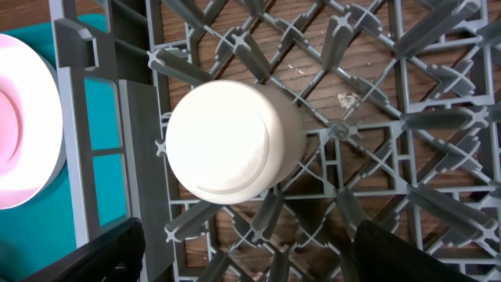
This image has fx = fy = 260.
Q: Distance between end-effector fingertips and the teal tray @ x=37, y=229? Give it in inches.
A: 12.4 in
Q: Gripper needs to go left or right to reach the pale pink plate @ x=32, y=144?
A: Left
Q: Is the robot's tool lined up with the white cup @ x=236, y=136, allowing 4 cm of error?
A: Yes
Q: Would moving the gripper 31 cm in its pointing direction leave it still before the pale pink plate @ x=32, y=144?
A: No
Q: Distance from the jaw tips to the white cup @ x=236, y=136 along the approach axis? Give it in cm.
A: 2.8 cm
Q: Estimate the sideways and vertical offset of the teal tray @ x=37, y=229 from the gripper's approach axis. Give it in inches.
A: Left: 9.5 in, down: 5.6 in
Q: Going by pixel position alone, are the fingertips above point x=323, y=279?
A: Yes
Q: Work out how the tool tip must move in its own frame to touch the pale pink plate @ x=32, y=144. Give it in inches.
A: Left: 9.3 in, down: 1.9 in, forward: 6.9 in
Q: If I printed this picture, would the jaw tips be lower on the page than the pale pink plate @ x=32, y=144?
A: Yes
